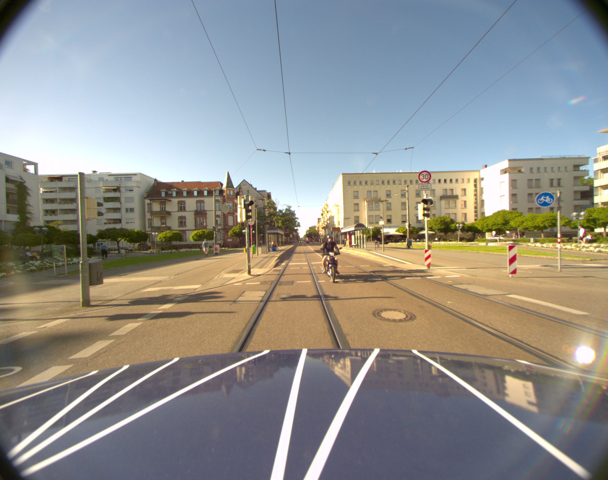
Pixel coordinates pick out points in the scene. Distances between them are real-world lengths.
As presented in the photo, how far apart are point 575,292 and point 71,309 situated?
14.0 meters

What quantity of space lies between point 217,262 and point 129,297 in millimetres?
9271

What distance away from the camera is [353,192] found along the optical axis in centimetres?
5560

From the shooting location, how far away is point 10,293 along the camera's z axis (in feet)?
26.8

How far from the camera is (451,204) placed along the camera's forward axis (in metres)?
55.2

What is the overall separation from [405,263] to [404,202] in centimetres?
4931

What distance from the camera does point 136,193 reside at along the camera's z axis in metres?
55.4

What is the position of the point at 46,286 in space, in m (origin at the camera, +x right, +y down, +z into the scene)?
(-11.12, 1.91, 9.18)

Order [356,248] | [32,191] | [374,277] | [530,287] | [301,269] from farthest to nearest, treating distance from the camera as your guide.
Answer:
[32,191] → [356,248] → [301,269] → [374,277] → [530,287]

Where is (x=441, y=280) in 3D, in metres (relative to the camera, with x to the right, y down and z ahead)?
(5.11, 1.42, 8.03)

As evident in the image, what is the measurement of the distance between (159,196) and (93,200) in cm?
1676

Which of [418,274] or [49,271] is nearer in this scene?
[418,274]

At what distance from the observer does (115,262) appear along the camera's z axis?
18242mm

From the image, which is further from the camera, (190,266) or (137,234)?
(137,234)

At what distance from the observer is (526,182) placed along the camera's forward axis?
48.7 m

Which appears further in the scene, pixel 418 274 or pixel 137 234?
pixel 137 234

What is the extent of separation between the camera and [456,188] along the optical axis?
55995mm

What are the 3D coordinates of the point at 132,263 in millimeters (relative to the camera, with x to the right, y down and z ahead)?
(-14442, 1740, 17859)

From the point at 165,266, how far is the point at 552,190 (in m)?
75.7

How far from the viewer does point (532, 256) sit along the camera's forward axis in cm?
1460

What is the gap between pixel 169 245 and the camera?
5448 cm

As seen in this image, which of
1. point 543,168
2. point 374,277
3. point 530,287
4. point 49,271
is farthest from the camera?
point 543,168

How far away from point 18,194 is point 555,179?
112 meters
